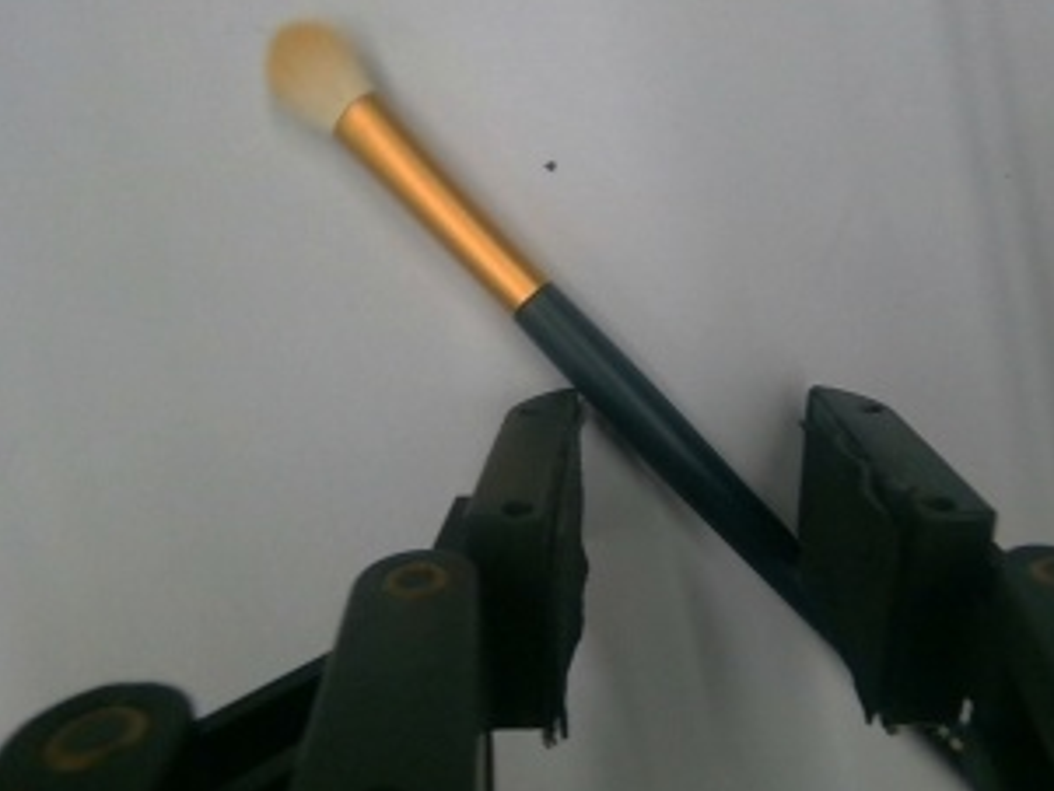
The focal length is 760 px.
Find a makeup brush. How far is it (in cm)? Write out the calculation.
Pixel: (320, 78)
Edge pixels: (276, 35), (796, 554)
Span in pixels = sqrt((796 - 276)^2 + (554 - 35)^2) = 735 px
Actual span: about 10.4 cm
Distance from the camera = focal length * actual span / span in pixels = 760 * 10.4 / 735 = 10.8 cm
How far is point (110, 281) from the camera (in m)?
0.110
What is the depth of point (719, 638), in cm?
11.3
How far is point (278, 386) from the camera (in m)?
0.111
